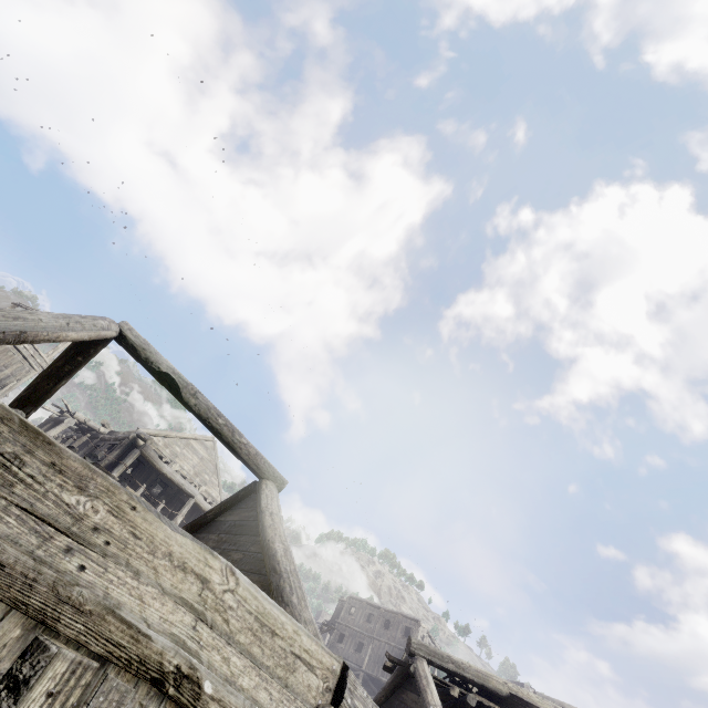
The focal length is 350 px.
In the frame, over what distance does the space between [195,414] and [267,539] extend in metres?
3.49

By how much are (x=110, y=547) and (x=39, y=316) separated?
3543 millimetres

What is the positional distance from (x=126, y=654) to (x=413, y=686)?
10.3 meters

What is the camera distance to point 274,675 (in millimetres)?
2893

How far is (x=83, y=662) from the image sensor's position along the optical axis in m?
2.16

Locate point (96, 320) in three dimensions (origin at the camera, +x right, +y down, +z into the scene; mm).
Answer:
(-4646, -609, 6395)

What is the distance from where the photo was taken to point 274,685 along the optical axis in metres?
2.85

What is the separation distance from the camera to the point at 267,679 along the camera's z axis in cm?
283

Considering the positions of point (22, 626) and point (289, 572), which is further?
point (289, 572)

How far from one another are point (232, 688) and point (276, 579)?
1.91 metres

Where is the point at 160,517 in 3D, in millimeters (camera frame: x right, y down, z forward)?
(-1532, 1295, 2809)

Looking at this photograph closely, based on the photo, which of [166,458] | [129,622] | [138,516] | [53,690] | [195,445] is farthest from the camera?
[195,445]

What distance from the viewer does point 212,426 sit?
7.82 m

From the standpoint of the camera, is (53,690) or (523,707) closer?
(53,690)

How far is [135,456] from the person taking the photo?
19156 millimetres

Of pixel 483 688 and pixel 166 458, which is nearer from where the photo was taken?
pixel 483 688

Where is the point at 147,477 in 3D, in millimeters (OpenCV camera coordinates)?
(-12567, 7513, 21562)

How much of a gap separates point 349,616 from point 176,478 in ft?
100

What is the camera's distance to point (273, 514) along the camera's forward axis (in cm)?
632

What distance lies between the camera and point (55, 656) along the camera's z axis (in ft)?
6.85

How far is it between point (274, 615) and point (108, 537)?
154cm

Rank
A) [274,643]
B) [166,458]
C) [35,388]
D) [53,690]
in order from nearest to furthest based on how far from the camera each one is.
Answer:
[53,690]
[274,643]
[35,388]
[166,458]

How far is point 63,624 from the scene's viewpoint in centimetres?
219
